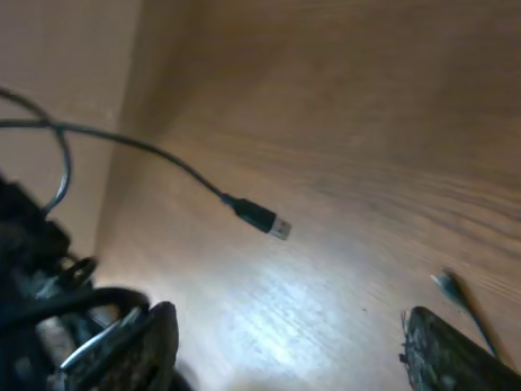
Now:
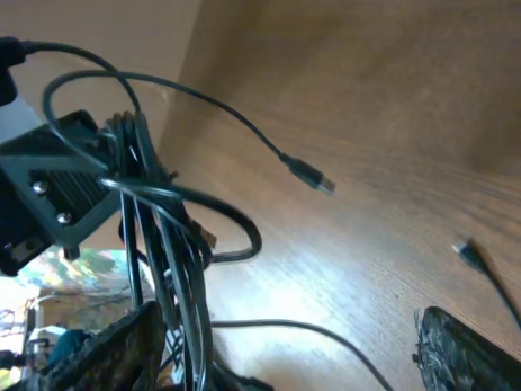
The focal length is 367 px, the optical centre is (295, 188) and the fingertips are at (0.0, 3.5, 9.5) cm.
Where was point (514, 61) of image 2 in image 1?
[458, 60]
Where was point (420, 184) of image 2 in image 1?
[375, 189]
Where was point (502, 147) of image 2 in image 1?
[452, 145]
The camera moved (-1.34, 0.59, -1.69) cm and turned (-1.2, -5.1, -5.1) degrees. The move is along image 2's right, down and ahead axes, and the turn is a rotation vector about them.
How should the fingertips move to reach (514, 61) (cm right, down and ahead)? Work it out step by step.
Same point in image 1: (458, 60)
Lens distortion: small
Corrected for the turn = (458, 60) rotated by (1.2, 5.1, 5.1) degrees = (512, 62)
Disparity in x = 512 − 514 = -2 px, too small to triangulate
Depth by eye ≈ 26.6 cm
Right of the camera ≈ 16.1 cm
Down from the camera ≈ -9.3 cm
Offset = (right, down, depth) − fingertips = (16.1, -9.3, 26.6) − (0.0, 3.5, 9.5) = (16.1, -12.8, 17.1) cm
Between the fingers? no
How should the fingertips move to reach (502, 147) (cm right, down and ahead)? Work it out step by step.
Same point in image 1: (452, 145)
Lens distortion: small
Corrected for the turn = (452, 145) rotated by (1.2, 5.1, 5.1) degrees = (496, 151)
Disparity in x = 496 − 502 = -6 px, too small to triangulate
Depth by eye ≈ 26.3 cm
Right of the camera ≈ 15.0 cm
Down from the camera ≈ -3.0 cm
Offset = (right, down, depth) − fingertips = (15.0, -3.0, 26.3) − (0.0, 3.5, 9.5) = (15.0, -6.5, 16.8) cm
Between the fingers? no
